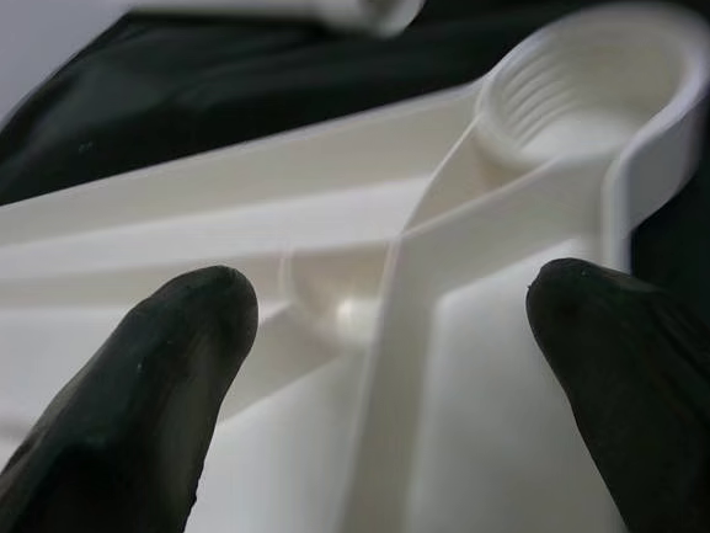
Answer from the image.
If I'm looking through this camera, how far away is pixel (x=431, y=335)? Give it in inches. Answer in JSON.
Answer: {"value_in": 5.6}
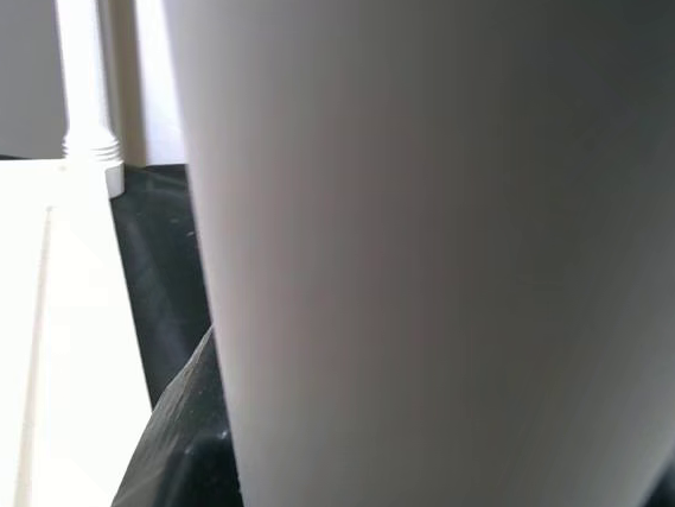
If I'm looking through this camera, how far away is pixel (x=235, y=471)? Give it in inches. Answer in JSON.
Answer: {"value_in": 2.5}
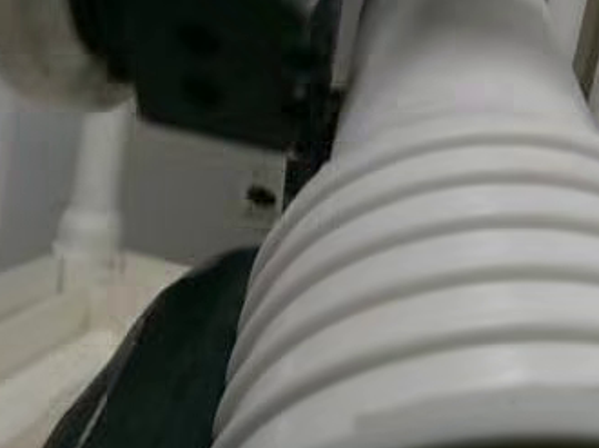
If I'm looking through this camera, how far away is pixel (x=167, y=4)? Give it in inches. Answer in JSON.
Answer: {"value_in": 3.0}
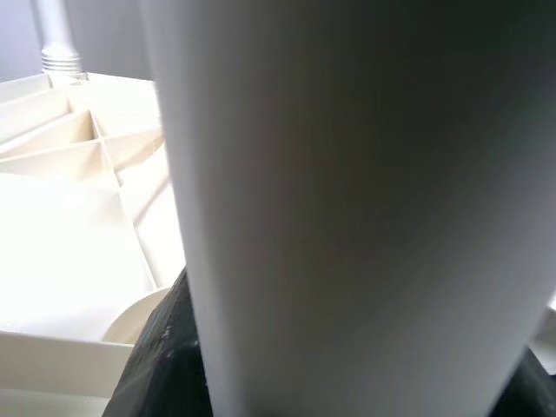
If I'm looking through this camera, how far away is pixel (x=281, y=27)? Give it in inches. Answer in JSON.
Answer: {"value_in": 1.6}
